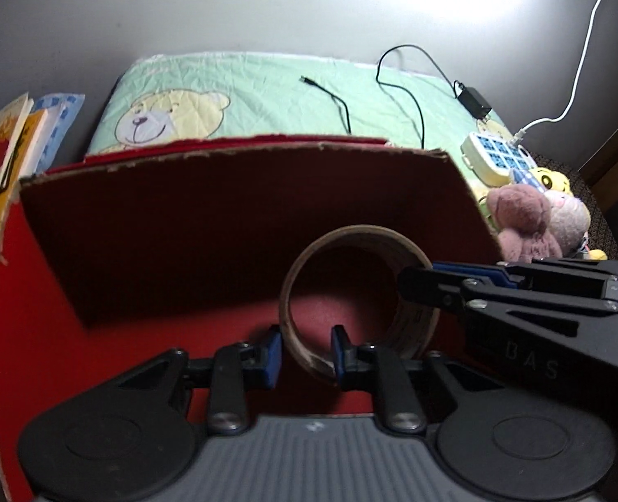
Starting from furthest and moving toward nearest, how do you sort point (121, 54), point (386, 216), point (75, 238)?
1. point (121, 54)
2. point (386, 216)
3. point (75, 238)

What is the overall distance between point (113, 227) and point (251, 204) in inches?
3.78

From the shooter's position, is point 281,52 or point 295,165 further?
point 281,52

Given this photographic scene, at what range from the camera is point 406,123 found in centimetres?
42.3

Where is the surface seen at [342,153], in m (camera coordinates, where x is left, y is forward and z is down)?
(-0.020, 0.175, -0.058)

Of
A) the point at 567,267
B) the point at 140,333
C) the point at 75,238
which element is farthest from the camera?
the point at 140,333

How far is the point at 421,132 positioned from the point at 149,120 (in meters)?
0.38

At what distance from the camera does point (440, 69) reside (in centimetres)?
53.8

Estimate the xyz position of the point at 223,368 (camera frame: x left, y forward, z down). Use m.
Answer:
(0.026, 0.086, 0.036)

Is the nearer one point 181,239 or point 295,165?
point 295,165

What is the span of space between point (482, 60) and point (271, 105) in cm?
52.3

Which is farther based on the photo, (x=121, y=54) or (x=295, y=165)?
(x=121, y=54)

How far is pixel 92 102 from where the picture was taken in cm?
42.7

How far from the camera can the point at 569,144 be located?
797mm

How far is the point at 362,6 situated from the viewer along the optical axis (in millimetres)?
404

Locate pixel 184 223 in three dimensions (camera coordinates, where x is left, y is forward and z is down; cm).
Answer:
(8.4, 19.4, -1.9)

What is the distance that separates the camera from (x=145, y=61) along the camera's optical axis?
0.39 m

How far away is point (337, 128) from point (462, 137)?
0.772 feet

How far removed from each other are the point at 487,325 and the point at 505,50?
0.74 metres

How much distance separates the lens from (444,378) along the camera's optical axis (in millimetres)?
75

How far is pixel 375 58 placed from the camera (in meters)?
0.51

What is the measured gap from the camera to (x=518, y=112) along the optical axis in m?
0.66

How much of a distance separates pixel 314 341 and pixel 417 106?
1.414ft
